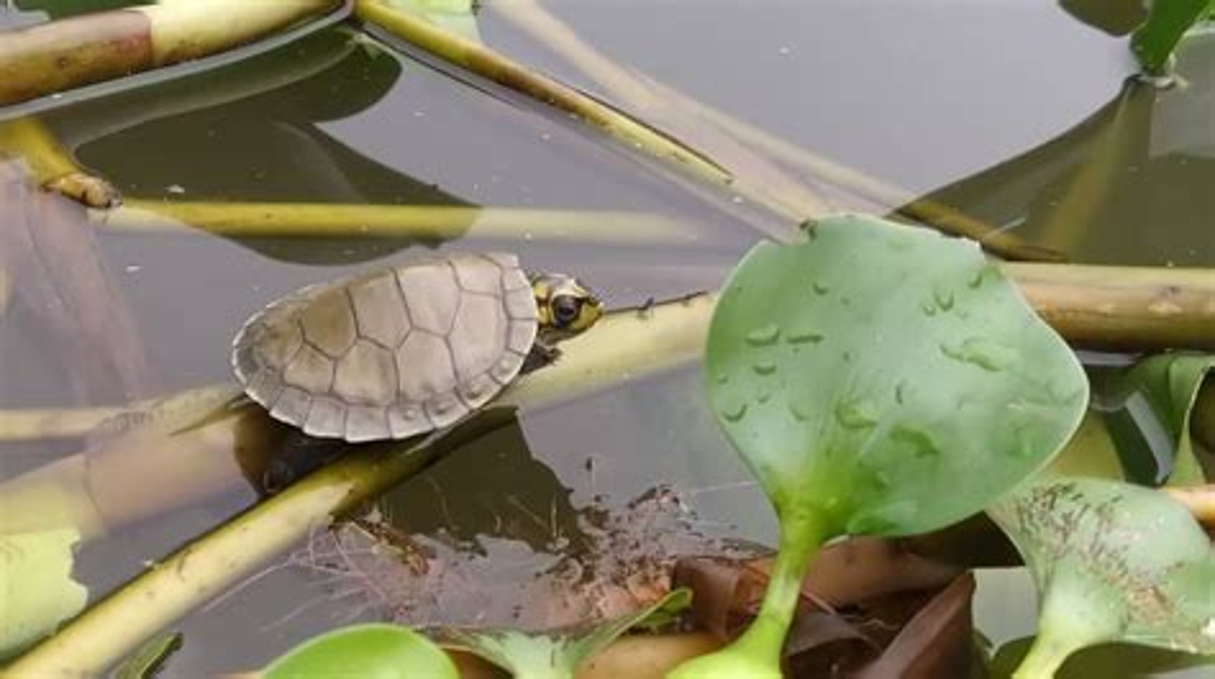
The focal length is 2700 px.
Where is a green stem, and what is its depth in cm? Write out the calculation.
Location: (785, 585)
Opposite edges: (757, 659), (811, 508)
Apparent span = sqrt((811 - 757)^2 + (659 - 508)^2) = 160 px
Real span ≈ 2.3 cm
Depth = focal length * real span / apparent span = 2700 * 2.3 / 160 = 38.8 cm
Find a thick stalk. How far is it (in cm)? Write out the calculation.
Location: (393, 221)
Opposite edges: (90, 216), (695, 237)
Apparent span = sqrt((695 - 90)^2 + (237 - 216)^2) = 605 px
Real span ≈ 11.3 cm
Depth = focal length * real span / apparent span = 2700 * 11.3 / 605 = 50.4 cm
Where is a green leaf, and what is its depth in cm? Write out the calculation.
Location: (880, 395)
Opposite edges: (680, 672), (988, 267)
Apparent span = sqrt((988 - 680)^2 + (672 - 267)^2) = 509 px
Real span ≈ 7.2 cm
Depth = focal length * real span / apparent span = 2700 * 7.2 / 509 = 38.2 cm
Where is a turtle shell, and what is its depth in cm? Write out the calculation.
Location: (390, 347)
Opposite edges: (242, 380), (534, 313)
Apparent span = sqrt((534 - 242)^2 + (380 - 313)^2) = 300 px
Real span ≈ 5.2 cm
Depth = focal length * real span / apparent span = 2700 * 5.2 / 300 = 46.8 cm
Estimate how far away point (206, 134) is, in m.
0.53
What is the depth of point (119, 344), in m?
0.47
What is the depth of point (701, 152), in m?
0.52
